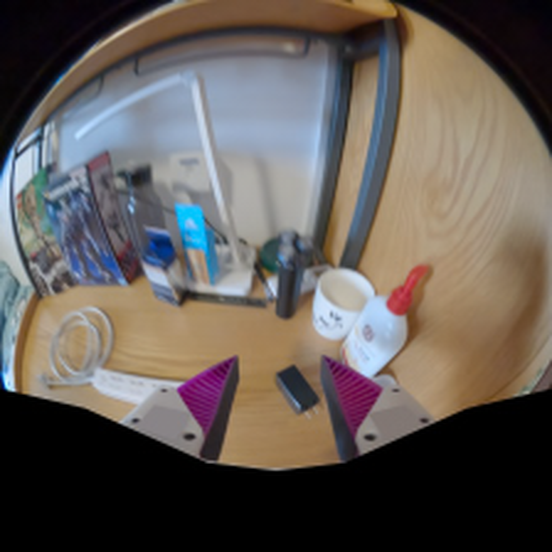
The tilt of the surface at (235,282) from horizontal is 7°.
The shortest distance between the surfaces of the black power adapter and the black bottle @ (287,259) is 0.112 metres.
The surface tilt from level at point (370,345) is 90°.
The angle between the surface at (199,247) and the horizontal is 88°.
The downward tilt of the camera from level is 42°.
